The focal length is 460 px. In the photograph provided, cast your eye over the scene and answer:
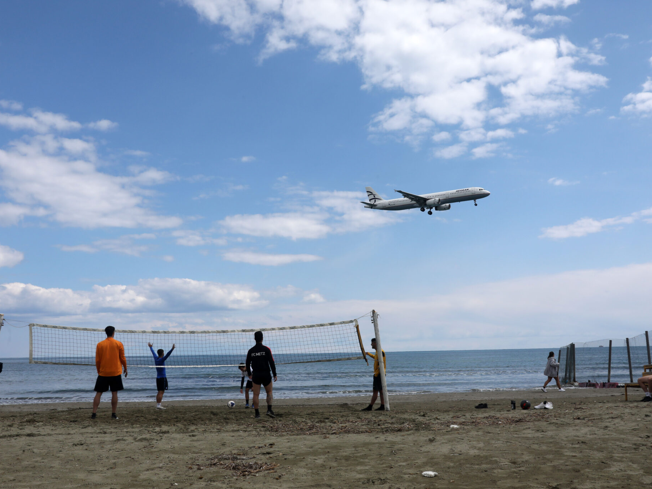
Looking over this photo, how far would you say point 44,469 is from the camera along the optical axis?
485cm

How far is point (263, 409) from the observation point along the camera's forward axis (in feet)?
36.0

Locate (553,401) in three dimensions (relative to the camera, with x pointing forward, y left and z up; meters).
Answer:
(11.85, -5.86, -4.06)

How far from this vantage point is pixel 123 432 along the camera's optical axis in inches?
273

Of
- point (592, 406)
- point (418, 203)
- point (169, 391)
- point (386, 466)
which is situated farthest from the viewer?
point (418, 203)

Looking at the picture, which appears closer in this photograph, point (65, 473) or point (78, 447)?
point (65, 473)

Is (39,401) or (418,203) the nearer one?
(39,401)

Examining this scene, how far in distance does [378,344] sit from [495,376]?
29.5 metres

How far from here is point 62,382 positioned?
110 ft

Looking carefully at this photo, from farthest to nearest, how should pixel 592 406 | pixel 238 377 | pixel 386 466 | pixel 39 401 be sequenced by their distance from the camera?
pixel 238 377, pixel 39 401, pixel 592 406, pixel 386 466

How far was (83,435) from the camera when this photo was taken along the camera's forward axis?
6.78 metres

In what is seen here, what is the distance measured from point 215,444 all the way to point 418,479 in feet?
9.49

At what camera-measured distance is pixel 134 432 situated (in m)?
6.98

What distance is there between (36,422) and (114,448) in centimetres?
367

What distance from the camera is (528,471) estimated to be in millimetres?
4389

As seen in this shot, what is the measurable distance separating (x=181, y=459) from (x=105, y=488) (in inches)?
43.8

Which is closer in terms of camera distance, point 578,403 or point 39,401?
point 578,403

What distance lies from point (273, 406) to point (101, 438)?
6.08 metres

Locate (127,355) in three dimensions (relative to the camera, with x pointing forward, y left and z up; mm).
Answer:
(14348, 6165, -3453)

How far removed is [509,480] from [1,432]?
7.30 metres

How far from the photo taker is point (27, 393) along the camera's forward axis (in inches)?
912

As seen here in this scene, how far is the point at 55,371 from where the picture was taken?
56683 millimetres

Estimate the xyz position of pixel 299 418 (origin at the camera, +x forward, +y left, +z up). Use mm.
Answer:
(8321, 474, -3137)
